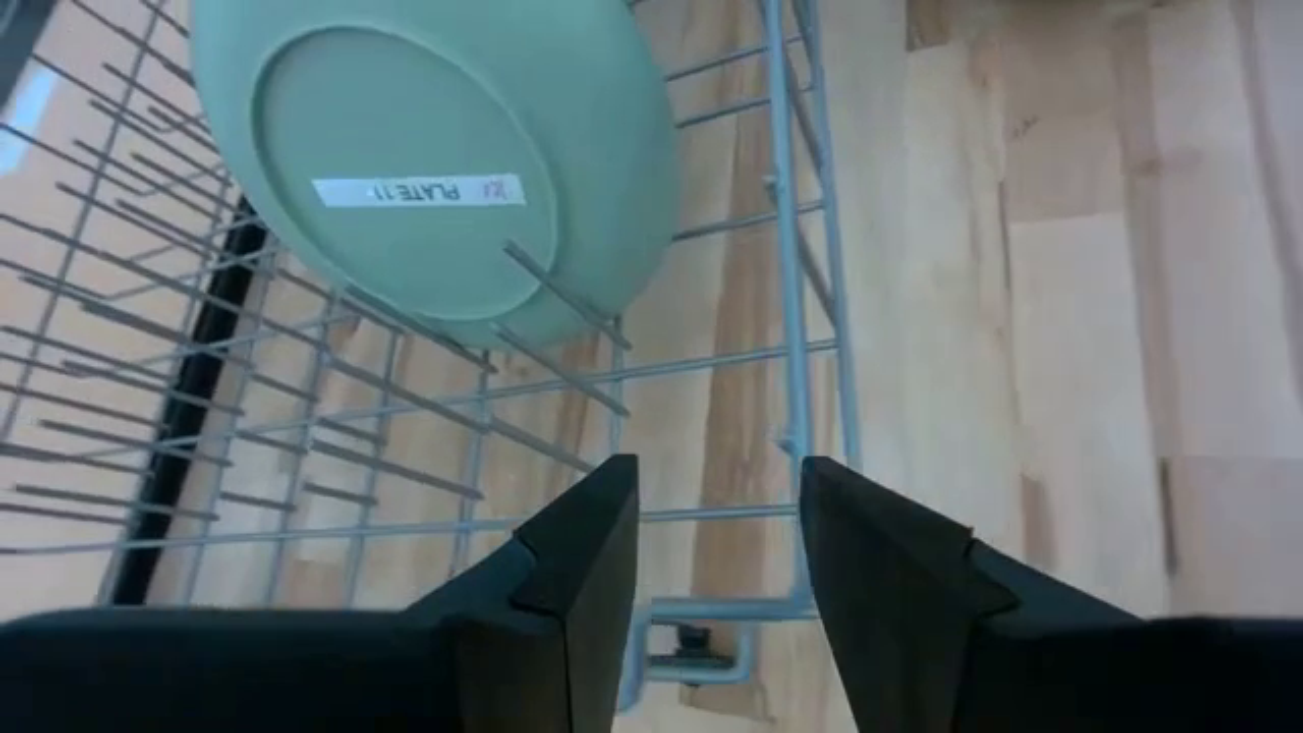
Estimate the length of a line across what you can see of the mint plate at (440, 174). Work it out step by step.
Actual size ≈ 17.2 cm
Opposite edges: (233, 176), (678, 176)
Size in the image = 678 − 233 = 445 px
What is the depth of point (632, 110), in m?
0.219
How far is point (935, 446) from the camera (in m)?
0.276
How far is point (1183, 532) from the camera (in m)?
0.232
